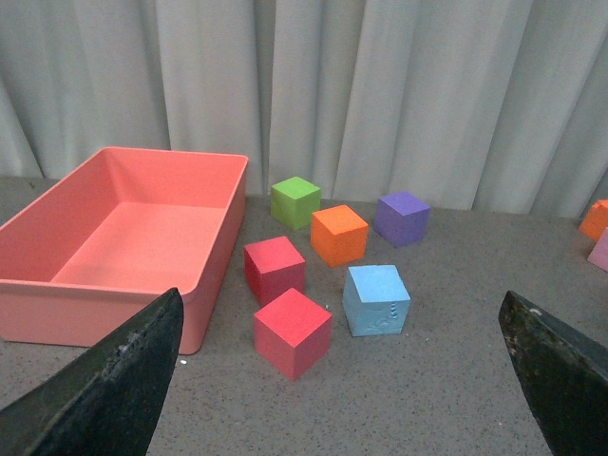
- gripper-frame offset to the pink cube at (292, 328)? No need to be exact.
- left: 21 mm, then down: 205 mm, then forward: 203 mm
